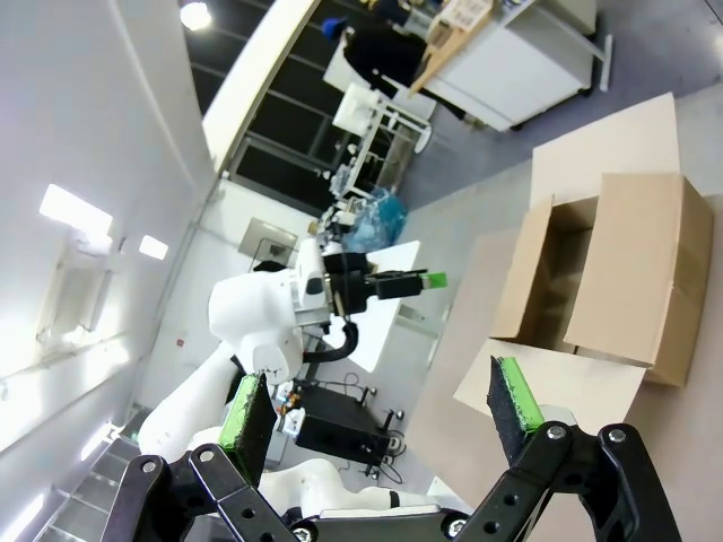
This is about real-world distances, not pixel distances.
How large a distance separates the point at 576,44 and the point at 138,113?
2836 mm

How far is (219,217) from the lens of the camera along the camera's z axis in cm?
500.7

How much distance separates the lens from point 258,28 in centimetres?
471.3

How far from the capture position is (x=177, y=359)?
493.7 centimetres

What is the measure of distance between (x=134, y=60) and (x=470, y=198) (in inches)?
98.30

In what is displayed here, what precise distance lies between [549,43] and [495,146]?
3.563 feet

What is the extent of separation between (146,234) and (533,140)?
10.646 ft

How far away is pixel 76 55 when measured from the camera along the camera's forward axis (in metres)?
1.34

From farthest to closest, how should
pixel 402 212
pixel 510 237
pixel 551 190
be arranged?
pixel 402 212
pixel 510 237
pixel 551 190

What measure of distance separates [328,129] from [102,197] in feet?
11.53

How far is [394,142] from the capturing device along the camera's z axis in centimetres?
494.5

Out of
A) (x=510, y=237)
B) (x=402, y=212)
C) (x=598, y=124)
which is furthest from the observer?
(x=402, y=212)

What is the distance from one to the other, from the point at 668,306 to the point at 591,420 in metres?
0.16

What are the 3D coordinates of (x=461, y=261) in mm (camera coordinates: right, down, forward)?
(671, -103, 2795)

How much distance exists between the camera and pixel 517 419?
108 mm

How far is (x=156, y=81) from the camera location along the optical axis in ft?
7.59

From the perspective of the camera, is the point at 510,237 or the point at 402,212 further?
the point at 402,212

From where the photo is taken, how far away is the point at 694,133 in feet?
3.84

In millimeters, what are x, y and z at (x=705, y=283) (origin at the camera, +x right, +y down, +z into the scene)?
(448, 10, 410)

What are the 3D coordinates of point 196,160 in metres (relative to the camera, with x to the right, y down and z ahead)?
(-1.772, -1.219, 4.012)

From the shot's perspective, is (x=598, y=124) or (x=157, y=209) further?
(x=157, y=209)

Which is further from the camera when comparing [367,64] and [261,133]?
[261,133]

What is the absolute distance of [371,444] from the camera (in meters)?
2.59
